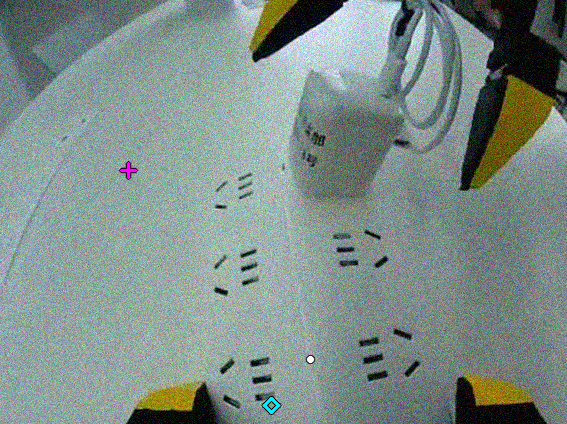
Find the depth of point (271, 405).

It's 8.7 cm away.

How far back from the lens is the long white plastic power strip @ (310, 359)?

Somewhere near 9.5 cm.

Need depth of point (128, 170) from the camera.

The depth is 22.8 cm.

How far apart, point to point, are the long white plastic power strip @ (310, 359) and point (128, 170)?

Close to 21.5 cm.

